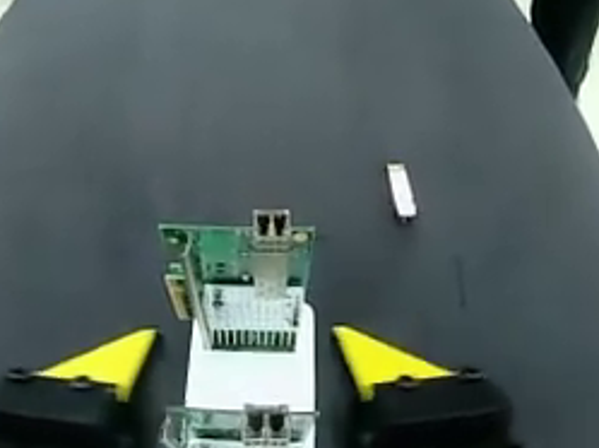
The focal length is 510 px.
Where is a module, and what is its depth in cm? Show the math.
Location: (234, 278)
Endpoints: (164, 280), (306, 280)
Apparent size = 306 - 164 = 142 px
Real size ≈ 6.8 cm
Depth = focal length · real size / apparent size = 510 · 6.8 / 142 = 24.4 cm
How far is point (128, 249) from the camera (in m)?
0.367
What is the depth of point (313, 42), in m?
0.528
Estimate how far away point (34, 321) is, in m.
0.325
